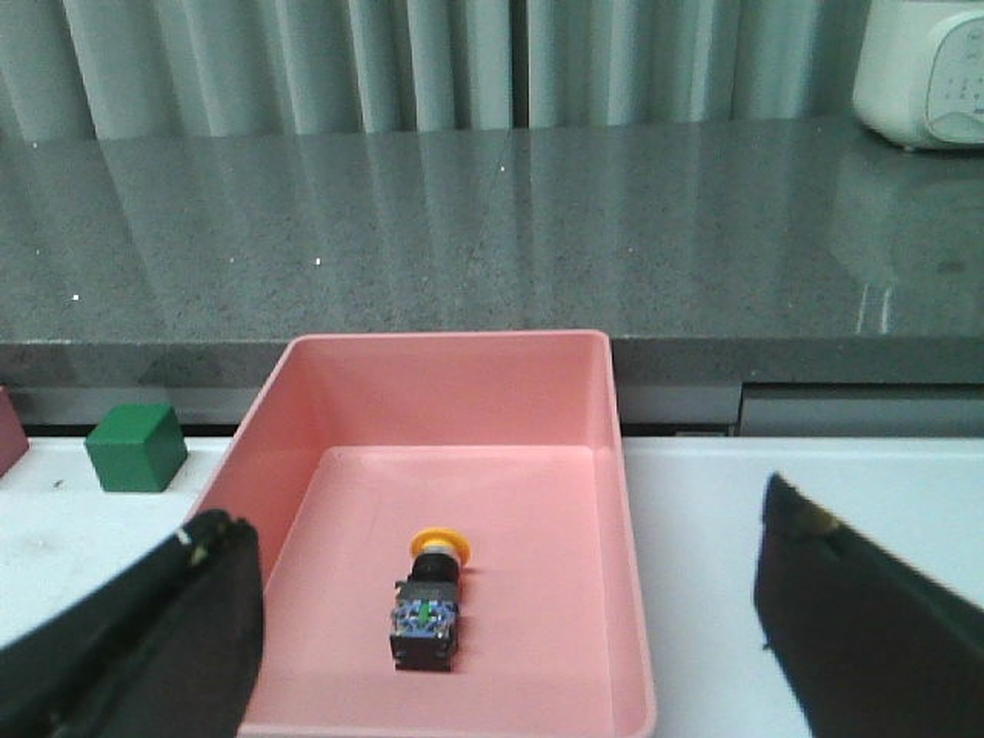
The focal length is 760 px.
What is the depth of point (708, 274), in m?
0.65
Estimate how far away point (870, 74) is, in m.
0.92
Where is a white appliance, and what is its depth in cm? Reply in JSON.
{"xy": [920, 65], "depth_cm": 82.5}
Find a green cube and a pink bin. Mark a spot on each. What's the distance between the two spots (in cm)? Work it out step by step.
Green cube: at (139, 452), depth ≈ 56.7 cm
Pink bin: at (374, 438), depth ≈ 61.1 cm
Gap across the image ≈ 16.8 cm
Depth gap = 61.1 − 56.7 = 4.4 cm
Straight-line distance = √(gap across the image² + depth gap²) = √(16.8² + 4.4²) = 17.4 cm
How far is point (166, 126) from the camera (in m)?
1.21
